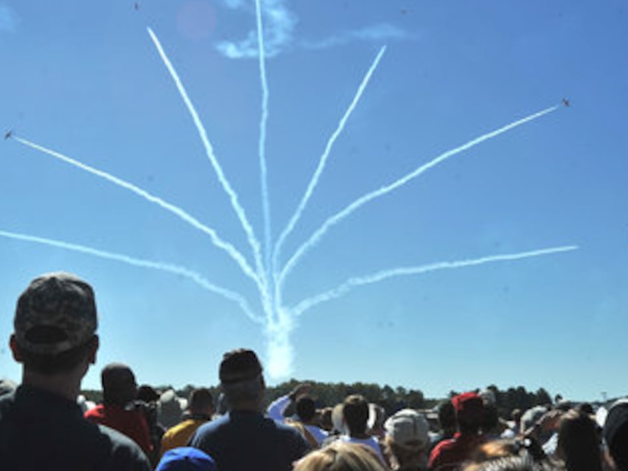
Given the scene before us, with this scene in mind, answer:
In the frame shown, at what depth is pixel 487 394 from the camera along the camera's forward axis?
10.2 metres

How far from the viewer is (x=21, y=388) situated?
286cm

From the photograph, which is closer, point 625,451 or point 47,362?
point 47,362

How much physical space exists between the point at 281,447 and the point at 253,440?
192 mm

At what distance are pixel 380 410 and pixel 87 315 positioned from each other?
26.2 ft

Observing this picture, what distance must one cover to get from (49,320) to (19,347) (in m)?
0.14

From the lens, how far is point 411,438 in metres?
5.82

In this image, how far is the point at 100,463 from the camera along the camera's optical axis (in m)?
2.73

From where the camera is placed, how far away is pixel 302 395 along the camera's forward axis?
1000cm

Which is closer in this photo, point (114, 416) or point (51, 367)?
point (51, 367)

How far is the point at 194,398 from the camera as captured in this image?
26.4ft

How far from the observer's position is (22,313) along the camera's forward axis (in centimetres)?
290

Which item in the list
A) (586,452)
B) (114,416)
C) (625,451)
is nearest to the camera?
(625,451)

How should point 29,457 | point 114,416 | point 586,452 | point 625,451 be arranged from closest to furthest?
1. point 29,457
2. point 625,451
3. point 586,452
4. point 114,416

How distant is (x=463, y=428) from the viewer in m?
6.69

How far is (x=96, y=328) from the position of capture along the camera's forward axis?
305 centimetres

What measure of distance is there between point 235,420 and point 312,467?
268cm

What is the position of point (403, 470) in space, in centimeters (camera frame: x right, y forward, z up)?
(60, 545, -158)

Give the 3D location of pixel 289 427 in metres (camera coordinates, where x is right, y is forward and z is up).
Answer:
(-0.17, 5.49, -1.31)

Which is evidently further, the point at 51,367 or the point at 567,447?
the point at 567,447

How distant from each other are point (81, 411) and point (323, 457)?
0.90 meters

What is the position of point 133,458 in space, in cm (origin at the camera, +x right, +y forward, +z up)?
(-63, 279, -78)

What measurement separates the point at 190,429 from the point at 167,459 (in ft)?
11.3
